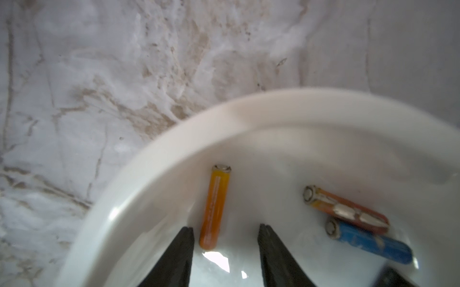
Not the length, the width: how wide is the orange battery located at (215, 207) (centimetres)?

I'd put it at 1.0 centimetres.

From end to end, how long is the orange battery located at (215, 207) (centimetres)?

Around 4.8 centimetres, longest side.

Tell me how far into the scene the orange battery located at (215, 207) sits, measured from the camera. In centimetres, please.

It's 9.2 centimetres away.

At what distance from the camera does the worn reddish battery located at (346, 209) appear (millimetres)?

85 millimetres from the camera.

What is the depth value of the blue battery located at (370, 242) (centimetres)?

About 8.3 centimetres from the camera.

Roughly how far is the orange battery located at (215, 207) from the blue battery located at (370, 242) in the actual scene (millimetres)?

~83 millimetres

